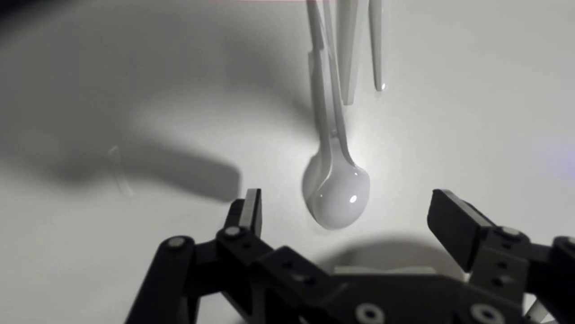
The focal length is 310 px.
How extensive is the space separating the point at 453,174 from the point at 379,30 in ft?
0.423

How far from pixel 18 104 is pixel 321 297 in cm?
12.4

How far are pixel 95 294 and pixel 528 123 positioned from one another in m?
0.308

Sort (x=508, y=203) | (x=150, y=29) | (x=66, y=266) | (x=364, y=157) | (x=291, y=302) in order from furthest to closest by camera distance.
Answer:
(x=508, y=203)
(x=364, y=157)
(x=66, y=266)
(x=150, y=29)
(x=291, y=302)

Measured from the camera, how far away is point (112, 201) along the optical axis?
0.457ft

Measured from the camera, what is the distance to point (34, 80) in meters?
0.110

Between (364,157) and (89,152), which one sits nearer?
(89,152)

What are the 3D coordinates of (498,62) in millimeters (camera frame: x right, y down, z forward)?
(137, -63, 196)

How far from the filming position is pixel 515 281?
0.269ft

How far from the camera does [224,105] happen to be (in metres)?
0.140

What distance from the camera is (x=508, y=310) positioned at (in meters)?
0.070

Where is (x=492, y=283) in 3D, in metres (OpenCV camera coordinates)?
(0.056, 0.033, 0.082)

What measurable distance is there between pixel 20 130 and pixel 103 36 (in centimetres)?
4.7

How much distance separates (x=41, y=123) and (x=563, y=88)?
1.076ft

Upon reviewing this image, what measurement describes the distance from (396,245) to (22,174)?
0.756ft

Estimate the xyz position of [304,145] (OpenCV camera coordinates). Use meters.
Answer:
(0.012, -0.009, 0.166)

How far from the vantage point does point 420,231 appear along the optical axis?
0.241 metres

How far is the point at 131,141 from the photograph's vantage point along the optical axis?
0.131m

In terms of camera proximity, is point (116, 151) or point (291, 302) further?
point (116, 151)

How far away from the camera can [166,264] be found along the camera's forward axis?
95 mm

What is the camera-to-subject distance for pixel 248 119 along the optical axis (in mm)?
148

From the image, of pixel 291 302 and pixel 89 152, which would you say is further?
pixel 89 152

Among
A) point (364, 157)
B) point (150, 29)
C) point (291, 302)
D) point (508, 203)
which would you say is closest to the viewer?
point (291, 302)
